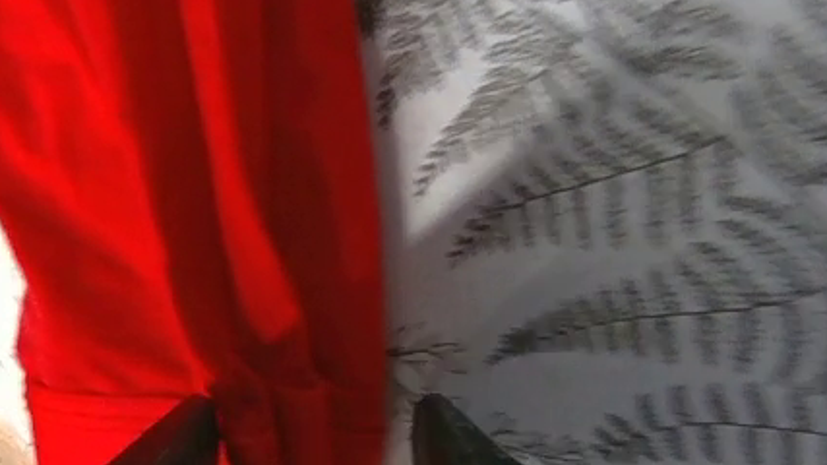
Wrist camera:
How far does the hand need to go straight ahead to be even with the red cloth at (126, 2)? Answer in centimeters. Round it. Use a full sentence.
Projected onto the approach axis, the distance from the fingertips to the red cloth at (126, 2) comes to 4 centimeters.
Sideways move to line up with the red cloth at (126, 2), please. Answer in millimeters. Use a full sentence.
Compared with the fingertips, the red cloth at (126, 2) sits off to the side by 30 millimeters to the left.
